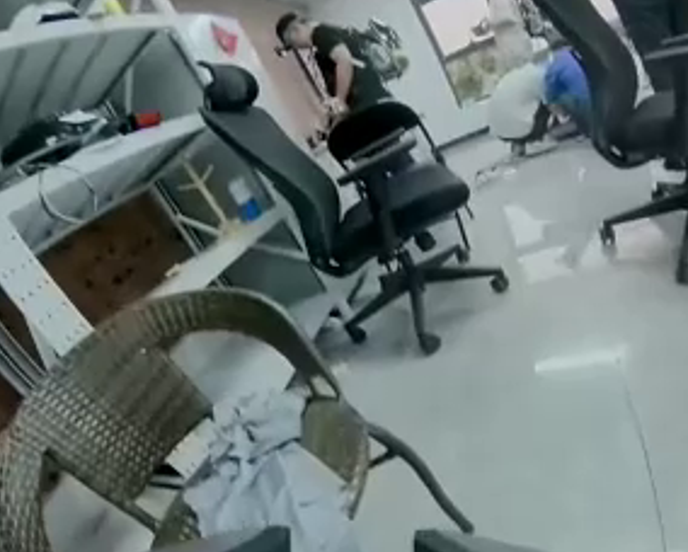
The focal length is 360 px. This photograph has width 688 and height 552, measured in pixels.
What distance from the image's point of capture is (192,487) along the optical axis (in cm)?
50.0

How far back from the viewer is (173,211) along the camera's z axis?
1.689 metres

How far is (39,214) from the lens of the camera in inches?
36.53

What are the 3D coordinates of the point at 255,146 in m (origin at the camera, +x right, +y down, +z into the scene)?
(-0.267, -0.402, 1.112)

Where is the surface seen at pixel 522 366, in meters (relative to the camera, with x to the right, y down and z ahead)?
(0.490, 0.234, 0.912)

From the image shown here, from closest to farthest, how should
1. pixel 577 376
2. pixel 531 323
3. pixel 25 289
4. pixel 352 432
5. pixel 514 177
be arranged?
pixel 352 432
pixel 25 289
pixel 577 376
pixel 531 323
pixel 514 177

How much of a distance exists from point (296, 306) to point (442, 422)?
37.82 inches

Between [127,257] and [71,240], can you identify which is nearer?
[71,240]

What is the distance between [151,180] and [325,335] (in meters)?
1.094

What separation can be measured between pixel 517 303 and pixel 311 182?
805 mm

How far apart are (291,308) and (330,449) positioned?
1.258 metres

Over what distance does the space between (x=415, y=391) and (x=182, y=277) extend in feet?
2.694

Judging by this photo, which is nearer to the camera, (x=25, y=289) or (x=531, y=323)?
(x=25, y=289)

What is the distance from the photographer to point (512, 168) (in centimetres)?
259.0

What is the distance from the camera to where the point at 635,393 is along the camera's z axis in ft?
2.149

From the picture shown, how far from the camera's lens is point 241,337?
1.686 meters

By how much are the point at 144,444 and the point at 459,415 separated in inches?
29.23

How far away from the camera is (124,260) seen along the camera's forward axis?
149.8 centimetres

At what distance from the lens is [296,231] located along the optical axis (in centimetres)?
152.9

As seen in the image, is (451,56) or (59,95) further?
(451,56)

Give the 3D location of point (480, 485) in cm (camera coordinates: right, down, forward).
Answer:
(29.7, 43.8, 66.1)

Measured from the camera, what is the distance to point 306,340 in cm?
55.6

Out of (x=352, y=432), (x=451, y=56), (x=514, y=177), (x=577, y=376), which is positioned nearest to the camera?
(x=352, y=432)
